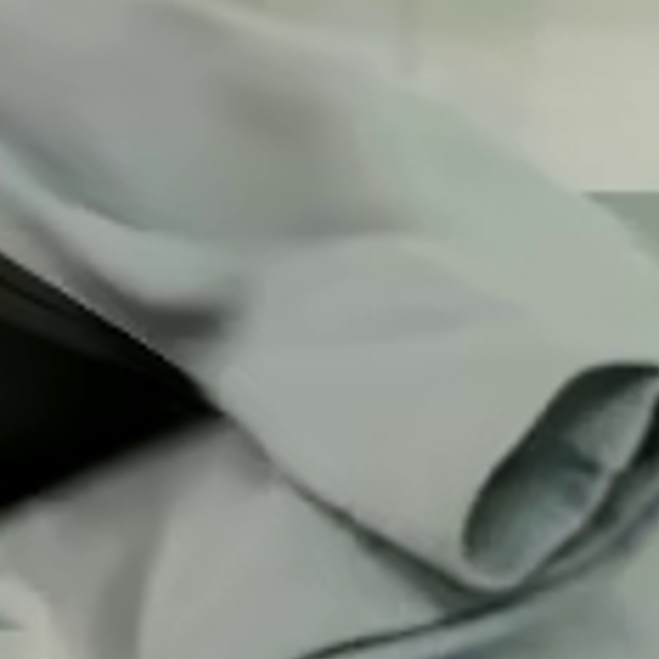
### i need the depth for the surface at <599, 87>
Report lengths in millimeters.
354 mm

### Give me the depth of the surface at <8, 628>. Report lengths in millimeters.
423 mm

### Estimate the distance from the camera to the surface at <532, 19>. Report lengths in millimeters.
361 mm

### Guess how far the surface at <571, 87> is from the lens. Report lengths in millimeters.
357 mm

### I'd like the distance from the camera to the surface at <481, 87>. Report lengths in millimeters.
365 mm

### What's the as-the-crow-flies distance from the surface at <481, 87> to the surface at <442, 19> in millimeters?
22 mm

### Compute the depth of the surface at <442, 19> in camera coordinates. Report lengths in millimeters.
369 mm

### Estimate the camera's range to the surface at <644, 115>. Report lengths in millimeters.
350 mm

